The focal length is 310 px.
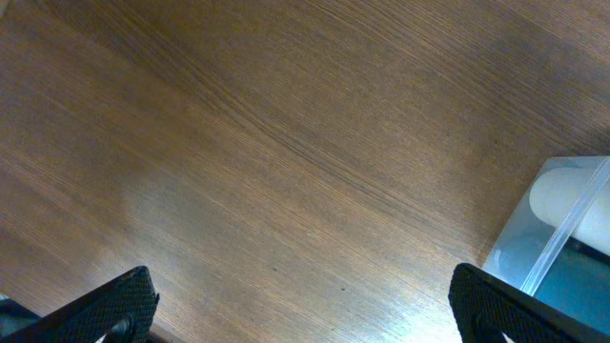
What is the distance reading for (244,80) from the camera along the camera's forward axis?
381 millimetres

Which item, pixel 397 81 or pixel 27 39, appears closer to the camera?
pixel 397 81

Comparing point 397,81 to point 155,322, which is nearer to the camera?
point 397,81

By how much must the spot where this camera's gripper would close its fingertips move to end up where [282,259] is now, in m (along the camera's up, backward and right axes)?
(-0.080, -0.306, -0.028)

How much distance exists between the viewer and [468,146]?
368mm

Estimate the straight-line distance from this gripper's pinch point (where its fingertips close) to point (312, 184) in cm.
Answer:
29.3

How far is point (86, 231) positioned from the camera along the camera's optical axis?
41.9cm

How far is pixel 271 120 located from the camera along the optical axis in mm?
383

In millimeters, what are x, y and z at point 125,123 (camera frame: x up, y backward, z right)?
(63, -399, -233)

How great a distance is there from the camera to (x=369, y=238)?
15.32 inches

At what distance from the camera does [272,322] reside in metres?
0.41

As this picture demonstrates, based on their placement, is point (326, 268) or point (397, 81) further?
point (326, 268)

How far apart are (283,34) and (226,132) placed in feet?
0.45

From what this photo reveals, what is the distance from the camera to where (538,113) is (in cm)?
35.8

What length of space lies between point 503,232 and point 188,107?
16.09 inches

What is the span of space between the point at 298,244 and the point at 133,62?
1.025ft

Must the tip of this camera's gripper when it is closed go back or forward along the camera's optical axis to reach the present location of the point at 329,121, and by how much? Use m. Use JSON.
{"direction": "forward", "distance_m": 0.283}

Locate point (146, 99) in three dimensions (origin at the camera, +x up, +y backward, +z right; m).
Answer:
(0.093, -0.393, -0.203)

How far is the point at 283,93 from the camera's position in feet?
1.24

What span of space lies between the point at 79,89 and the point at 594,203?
56.8cm

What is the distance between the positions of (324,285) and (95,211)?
1.059 ft

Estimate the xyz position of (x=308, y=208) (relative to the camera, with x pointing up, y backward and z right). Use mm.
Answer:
(-45, -391, 4)

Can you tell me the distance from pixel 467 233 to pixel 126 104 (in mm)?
461

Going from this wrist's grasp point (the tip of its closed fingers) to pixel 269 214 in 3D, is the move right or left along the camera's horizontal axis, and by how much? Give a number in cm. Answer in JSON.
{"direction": "left", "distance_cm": 4.5}

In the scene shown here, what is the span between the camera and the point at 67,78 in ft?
1.31
